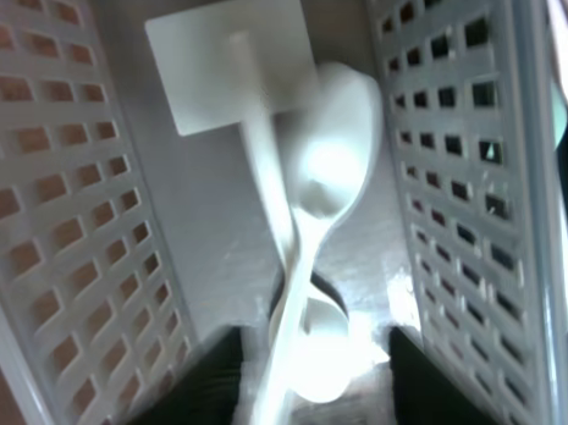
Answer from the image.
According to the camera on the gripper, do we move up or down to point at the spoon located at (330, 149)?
Up
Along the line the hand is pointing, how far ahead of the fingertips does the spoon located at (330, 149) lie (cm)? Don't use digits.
Eight centimetres
